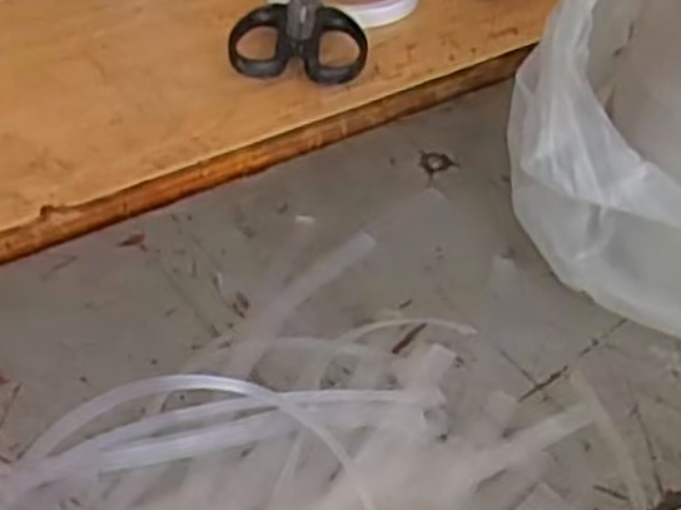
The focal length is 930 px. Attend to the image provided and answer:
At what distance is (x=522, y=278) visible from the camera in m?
0.404

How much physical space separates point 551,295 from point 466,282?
3.6 cm

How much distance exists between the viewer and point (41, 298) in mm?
386

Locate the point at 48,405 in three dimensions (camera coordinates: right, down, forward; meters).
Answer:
(-0.109, 0.056, 0.345)

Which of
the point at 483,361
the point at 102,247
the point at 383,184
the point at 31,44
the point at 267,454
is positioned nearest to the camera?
the point at 267,454

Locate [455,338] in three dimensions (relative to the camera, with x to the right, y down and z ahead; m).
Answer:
(0.046, 0.034, 0.380)

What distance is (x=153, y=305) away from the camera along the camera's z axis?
387 millimetres

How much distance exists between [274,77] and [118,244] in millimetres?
131

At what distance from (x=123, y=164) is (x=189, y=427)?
157 millimetres

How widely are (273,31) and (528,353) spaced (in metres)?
0.231

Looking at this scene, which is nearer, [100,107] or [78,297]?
[78,297]

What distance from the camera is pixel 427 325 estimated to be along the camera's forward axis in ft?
1.256

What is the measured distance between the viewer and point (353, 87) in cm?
49.4

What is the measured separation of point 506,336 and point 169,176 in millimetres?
173

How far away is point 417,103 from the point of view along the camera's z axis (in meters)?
0.506

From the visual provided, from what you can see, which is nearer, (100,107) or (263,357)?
(263,357)

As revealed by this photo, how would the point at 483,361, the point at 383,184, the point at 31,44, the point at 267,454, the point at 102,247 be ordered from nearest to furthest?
the point at 267,454, the point at 483,361, the point at 102,247, the point at 383,184, the point at 31,44

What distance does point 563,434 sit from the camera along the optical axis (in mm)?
343

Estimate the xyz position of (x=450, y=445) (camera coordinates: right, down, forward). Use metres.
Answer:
(0.039, 0.067, 0.333)

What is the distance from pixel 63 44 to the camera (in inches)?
20.37

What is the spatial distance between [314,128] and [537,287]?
146mm

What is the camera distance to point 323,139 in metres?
0.480

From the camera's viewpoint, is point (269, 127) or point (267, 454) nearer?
point (267, 454)
